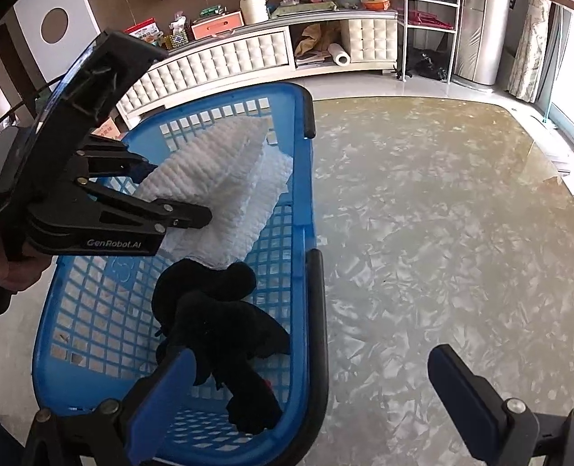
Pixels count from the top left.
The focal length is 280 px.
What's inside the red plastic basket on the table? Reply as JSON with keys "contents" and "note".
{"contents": "a whitish ribbed item and a dark bunched-up item", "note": "the basket is blue, not red"}

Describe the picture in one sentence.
A black gripper holds a whitish ribbed item over a blue plastic basket that also has a dark item in it, on a shiny mottled tabletop in a cluttered room.

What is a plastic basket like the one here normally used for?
It's normally used for holding and carrying loose items such as laundry.

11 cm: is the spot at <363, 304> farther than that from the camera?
yes

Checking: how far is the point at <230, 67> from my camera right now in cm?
approx. 128.1 cm

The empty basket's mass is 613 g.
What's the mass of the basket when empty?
613 g

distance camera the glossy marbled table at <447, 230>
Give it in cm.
approx. 25.9 cm

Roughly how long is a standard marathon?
About 42.2 km

